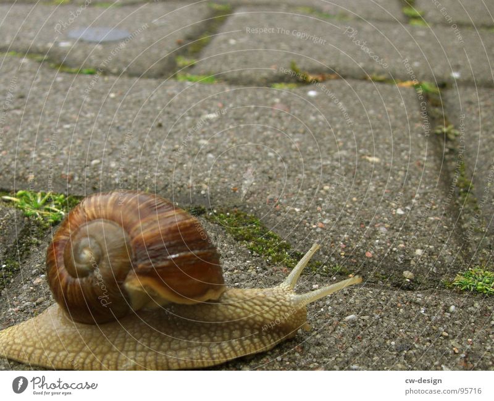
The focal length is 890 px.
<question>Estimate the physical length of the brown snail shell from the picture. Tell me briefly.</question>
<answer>Looks like 3.9cm.</answer>
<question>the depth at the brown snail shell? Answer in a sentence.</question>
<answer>It's about 20.2cm away.</answer>
